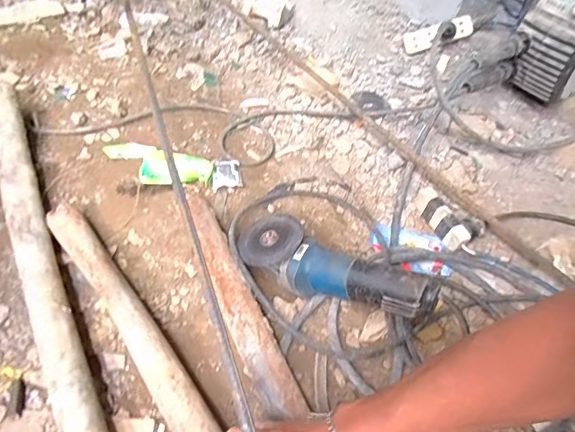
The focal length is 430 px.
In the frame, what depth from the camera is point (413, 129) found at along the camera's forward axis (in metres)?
0.862

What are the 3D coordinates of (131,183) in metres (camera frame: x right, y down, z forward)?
(-0.264, -0.056, 0.735)

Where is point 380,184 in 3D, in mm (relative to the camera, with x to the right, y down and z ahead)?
(166, -57, 778)

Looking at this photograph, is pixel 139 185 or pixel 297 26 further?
pixel 297 26

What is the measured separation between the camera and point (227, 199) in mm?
743

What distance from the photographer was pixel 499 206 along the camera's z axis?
0.777 m

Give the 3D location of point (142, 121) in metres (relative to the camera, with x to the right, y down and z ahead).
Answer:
(-0.278, -0.181, 0.830)

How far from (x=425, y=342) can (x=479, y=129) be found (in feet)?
1.566

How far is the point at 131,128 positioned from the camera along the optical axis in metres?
0.822

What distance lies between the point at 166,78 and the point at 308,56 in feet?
1.051

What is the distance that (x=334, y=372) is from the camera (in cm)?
57.4

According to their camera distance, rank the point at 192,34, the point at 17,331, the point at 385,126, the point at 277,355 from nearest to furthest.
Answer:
the point at 277,355, the point at 17,331, the point at 385,126, the point at 192,34

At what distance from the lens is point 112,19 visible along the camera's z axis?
103.0 centimetres

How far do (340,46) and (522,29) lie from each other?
0.385 meters

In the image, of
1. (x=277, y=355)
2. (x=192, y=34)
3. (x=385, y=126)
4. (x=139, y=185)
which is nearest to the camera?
(x=277, y=355)

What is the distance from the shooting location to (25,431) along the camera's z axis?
508 millimetres

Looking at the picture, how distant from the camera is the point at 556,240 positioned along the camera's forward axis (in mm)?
734

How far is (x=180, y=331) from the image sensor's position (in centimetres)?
60.6

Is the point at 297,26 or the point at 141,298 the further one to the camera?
the point at 297,26

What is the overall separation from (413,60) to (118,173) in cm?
68.9

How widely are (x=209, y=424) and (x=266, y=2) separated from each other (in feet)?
3.030

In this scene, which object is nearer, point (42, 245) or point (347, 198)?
point (42, 245)

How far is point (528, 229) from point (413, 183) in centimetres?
20.9
